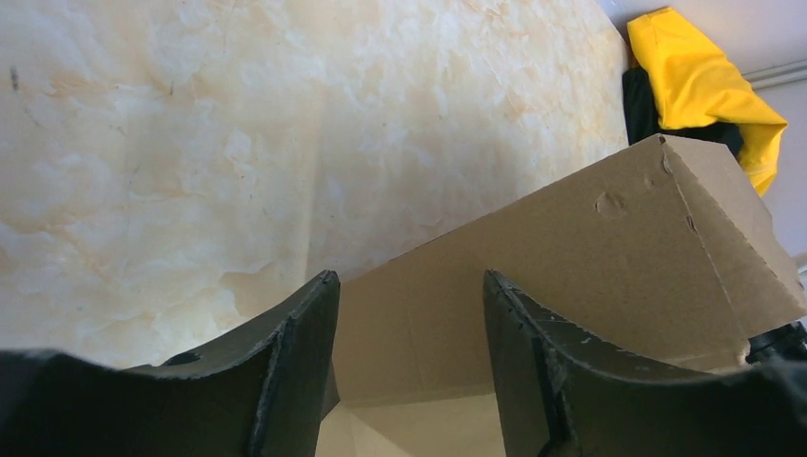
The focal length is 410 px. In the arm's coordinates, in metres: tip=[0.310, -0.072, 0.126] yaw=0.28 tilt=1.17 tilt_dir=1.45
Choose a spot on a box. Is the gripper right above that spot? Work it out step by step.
Box: at (637, 245)
Spot straight below the gripper: (273, 283)
Gap right in the image ≈ 0.031 m
Gap up in the image ≈ 0.011 m
Image right, in the arm's axes = (cos(yaw), sin(yaw)) = (cos(0.28), sin(0.28)) = (0.961, 0.276)
Image up, in the arm's axes = (-sin(yaw), cos(yaw)) = (-0.276, 0.961)
Move = gap right * image right + gap up * image up = 0.031 * (0.961, 0.276) + 0.011 * (-0.276, 0.961) = (0.027, 0.019) m
Goal = tip + move = (0.310, -0.072) + (0.027, 0.019) = (0.337, -0.053) m
Length of the move = sqrt(0.027^2 + 0.019^2) = 0.033 m
Lined up (within 0.02 m)? 0.033 >= 0.02, so no
